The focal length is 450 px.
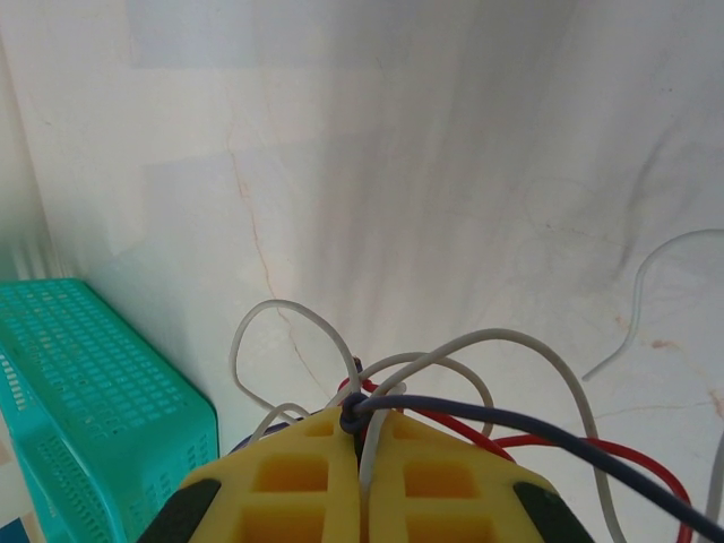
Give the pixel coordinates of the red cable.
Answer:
(636, 457)

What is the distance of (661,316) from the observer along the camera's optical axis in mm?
137

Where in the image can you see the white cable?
[487, 335]

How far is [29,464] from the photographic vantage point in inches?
21.05

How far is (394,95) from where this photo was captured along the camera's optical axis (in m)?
0.173

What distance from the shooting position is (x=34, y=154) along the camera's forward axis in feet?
1.576

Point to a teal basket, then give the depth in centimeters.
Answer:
[79,373], 36.3 centimeters

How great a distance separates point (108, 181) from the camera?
0.377 meters

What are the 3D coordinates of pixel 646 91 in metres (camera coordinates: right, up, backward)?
(0.079, 0.050, -0.122)

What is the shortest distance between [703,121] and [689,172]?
0.044ft

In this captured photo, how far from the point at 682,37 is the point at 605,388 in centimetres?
11.0

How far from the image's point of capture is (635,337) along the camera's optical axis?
0.472 feet

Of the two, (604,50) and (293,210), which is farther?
(293,210)

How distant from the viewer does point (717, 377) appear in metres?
0.132

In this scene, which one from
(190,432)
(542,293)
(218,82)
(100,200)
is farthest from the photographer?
(100,200)

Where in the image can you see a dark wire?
(509,421)

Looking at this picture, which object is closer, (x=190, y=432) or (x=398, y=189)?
(x=398, y=189)

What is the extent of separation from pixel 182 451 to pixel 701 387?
341mm

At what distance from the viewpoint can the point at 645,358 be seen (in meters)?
0.144

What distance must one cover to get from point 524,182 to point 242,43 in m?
0.156

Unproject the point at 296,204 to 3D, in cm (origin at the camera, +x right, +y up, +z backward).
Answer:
(-3.2, 3.5, -23.0)
